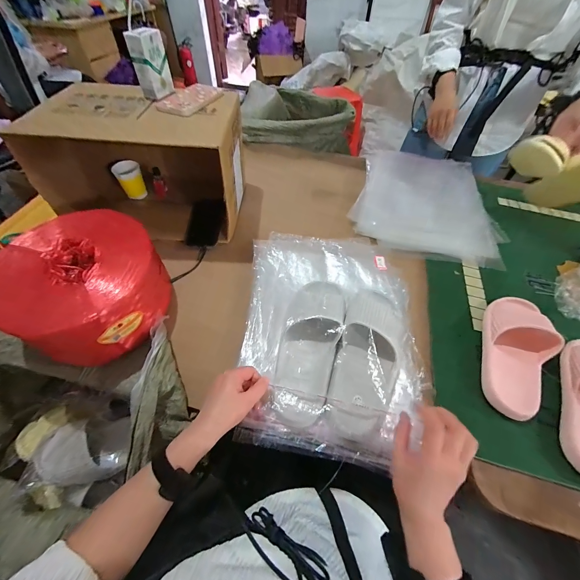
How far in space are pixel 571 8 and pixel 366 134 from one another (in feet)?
5.985

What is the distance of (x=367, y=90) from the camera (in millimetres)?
2133

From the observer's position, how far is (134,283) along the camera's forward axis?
444 millimetres

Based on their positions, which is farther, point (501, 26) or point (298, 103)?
point (298, 103)

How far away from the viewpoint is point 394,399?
1.480ft

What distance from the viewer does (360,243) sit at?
26.80 inches

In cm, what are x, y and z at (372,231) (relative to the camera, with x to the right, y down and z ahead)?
(22.4, -15.9, 72.1)

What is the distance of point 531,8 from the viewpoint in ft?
2.327

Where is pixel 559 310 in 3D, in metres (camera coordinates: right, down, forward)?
(0.610, 0.046, 0.598)

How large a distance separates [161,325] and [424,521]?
0.499 meters

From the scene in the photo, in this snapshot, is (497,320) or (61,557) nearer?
(61,557)

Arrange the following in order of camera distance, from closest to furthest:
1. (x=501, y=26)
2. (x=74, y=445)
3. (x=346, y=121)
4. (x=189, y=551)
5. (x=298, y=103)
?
(x=189, y=551), (x=74, y=445), (x=501, y=26), (x=346, y=121), (x=298, y=103)

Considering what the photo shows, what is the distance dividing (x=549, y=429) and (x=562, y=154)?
626 mm

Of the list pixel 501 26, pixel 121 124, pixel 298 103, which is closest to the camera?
pixel 121 124

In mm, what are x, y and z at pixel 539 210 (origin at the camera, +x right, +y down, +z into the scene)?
(801, -254, 848)

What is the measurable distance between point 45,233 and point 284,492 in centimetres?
66.3

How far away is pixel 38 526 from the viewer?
0.497 meters

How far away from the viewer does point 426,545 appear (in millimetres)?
315

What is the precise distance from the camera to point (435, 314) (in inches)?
23.02

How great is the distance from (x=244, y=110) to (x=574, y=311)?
4.170ft

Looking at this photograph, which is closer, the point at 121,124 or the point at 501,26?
the point at 121,124

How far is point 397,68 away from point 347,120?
53.69 inches

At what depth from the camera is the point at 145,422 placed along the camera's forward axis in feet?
1.328
